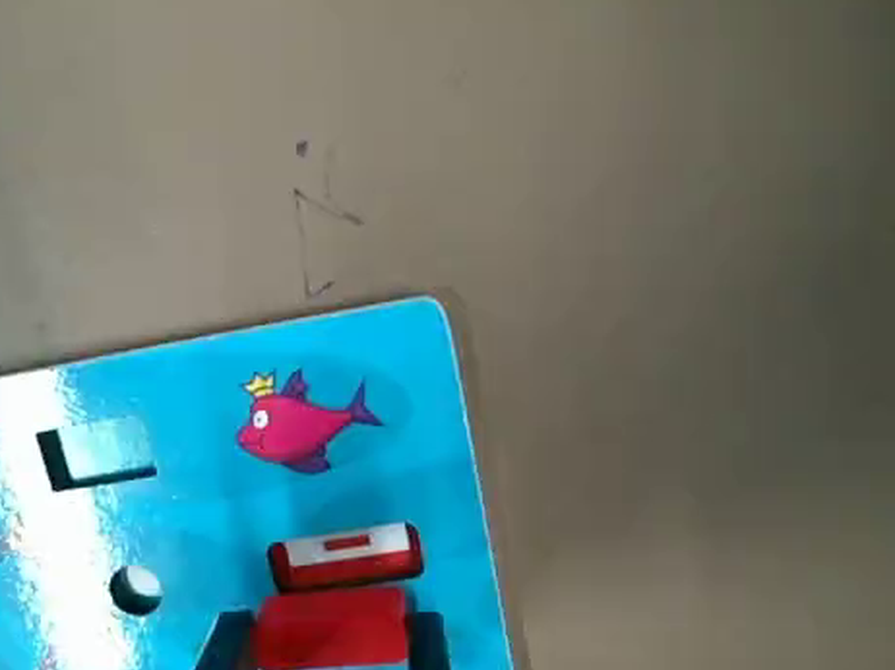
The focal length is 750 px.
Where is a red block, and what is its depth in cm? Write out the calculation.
Position in the image: (338, 626)
Opposite edges: (328, 592), (334, 667)
Size in the image = √((334 - 328)² + (667 - 592)²) = 75 px
Actual size ≈ 1.5 cm
Distance from the camera = focal length × actual size / size in the image = 750 × 1.5 / 75 = 15.0 cm
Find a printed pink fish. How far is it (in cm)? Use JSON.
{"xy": [289, 432], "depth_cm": 16.2}
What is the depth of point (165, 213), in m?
0.157
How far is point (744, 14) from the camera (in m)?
0.140
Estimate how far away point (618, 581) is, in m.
0.165
